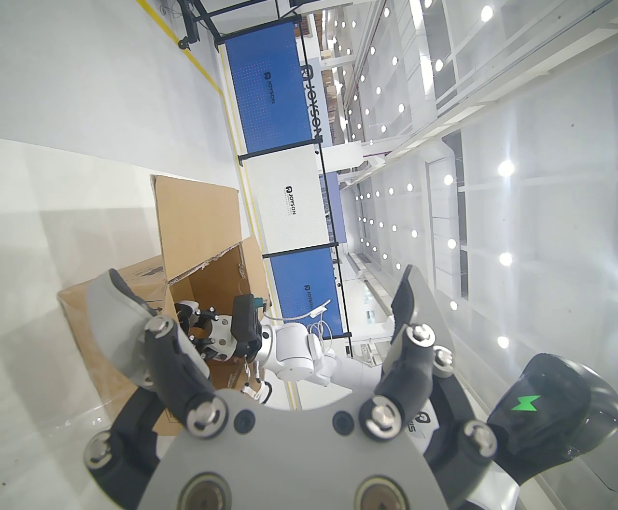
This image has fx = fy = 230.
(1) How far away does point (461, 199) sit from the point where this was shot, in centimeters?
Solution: roughly 443.8 cm
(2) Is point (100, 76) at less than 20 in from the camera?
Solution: no
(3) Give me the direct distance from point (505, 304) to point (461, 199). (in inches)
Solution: roughly 81.9 in
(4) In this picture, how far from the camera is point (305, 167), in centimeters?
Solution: roughly 242.0 cm
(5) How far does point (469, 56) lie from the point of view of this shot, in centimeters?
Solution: roughly 339.9 cm
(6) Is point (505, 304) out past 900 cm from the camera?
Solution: no
